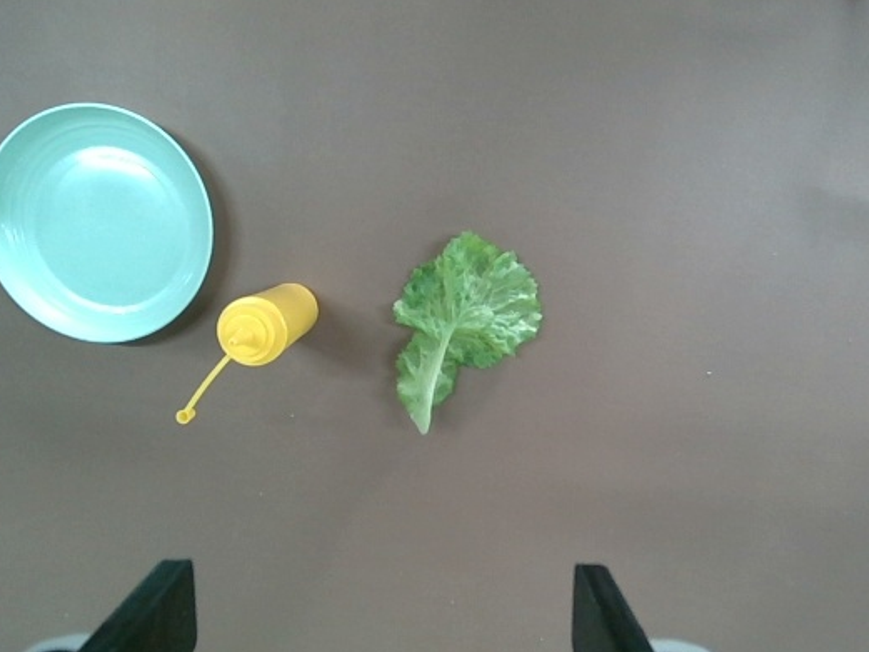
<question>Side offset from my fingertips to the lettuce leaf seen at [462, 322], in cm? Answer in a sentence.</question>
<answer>The sideways correction needed to align the end effector with the lettuce leaf seen at [462, 322] is 4.0 cm to the right.</answer>
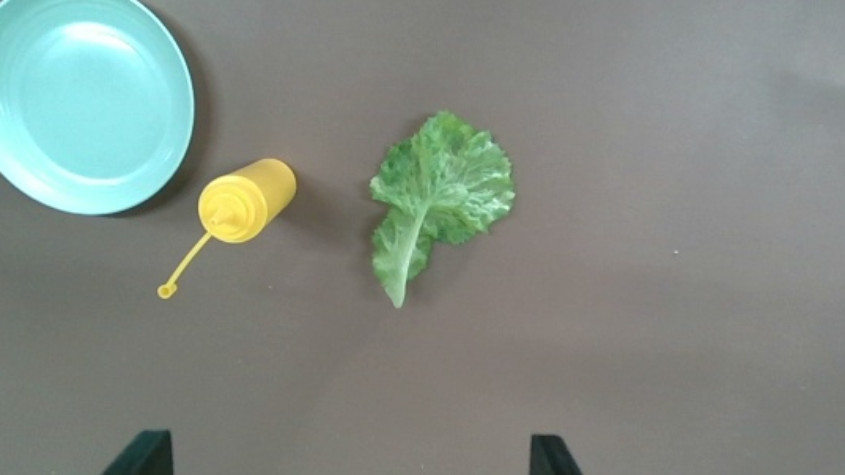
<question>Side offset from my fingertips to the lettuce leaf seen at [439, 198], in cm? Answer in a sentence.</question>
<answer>The sideways correction needed to align the end effector with the lettuce leaf seen at [439, 198] is 5.2 cm to the right.</answer>
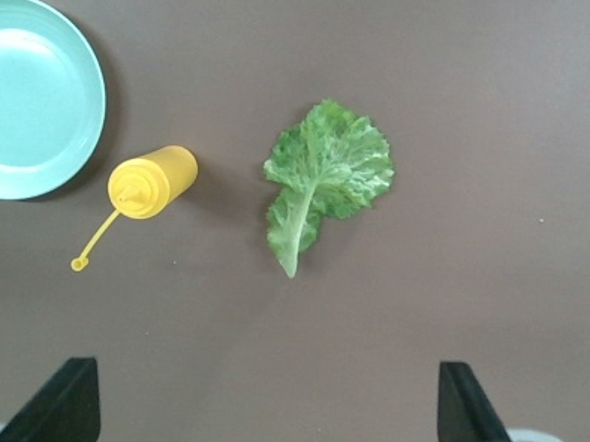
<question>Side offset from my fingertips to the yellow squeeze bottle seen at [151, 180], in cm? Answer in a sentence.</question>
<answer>The sideways correction needed to align the end effector with the yellow squeeze bottle seen at [151, 180] is 10.9 cm to the left.</answer>
